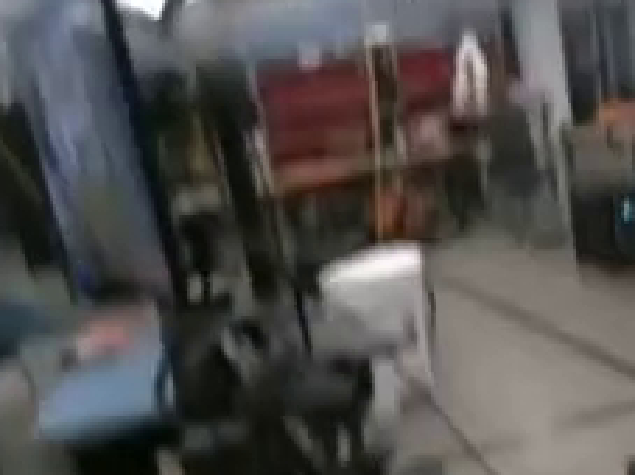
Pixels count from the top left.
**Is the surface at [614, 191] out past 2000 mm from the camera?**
yes

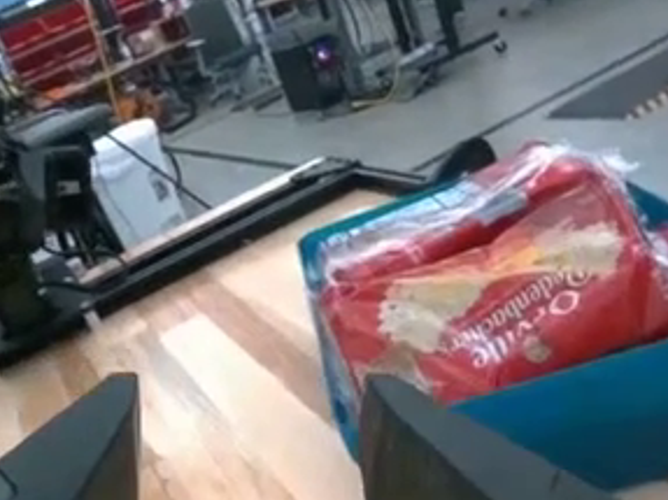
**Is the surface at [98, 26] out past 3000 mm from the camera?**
yes

